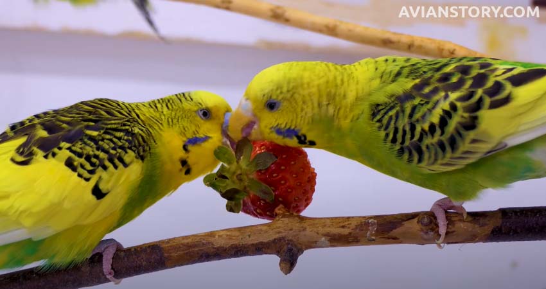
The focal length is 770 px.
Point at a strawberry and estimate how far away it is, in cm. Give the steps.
Pixel: (264, 178)
Edges: (206, 176), (315, 183)
Apparent span = sqrt((315 - 206)**2 + (183 - 176)**2) = 109 px
Actual span ~ 3.9 cm
Depth = focal length * actual span / apparent span = 770 * 3.9 / 109 = 27.6 cm
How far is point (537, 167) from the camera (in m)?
0.265
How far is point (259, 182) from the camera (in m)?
0.268
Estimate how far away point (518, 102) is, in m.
0.261
